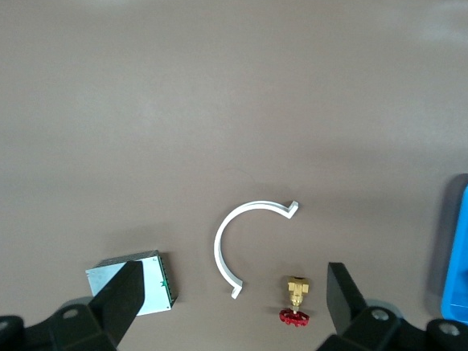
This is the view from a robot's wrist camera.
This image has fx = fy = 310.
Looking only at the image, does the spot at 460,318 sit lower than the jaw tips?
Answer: Yes
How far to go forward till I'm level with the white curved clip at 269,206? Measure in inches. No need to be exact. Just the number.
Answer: 14
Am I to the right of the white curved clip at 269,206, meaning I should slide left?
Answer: No
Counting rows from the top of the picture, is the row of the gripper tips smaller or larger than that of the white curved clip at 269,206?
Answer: Larger
